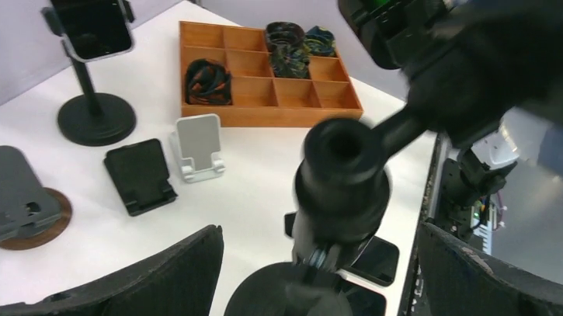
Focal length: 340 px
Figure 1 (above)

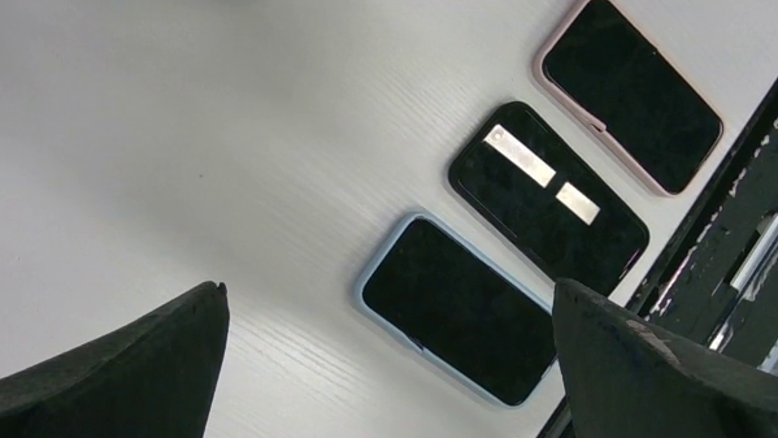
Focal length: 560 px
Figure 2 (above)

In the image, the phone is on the right.
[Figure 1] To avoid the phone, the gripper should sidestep right.
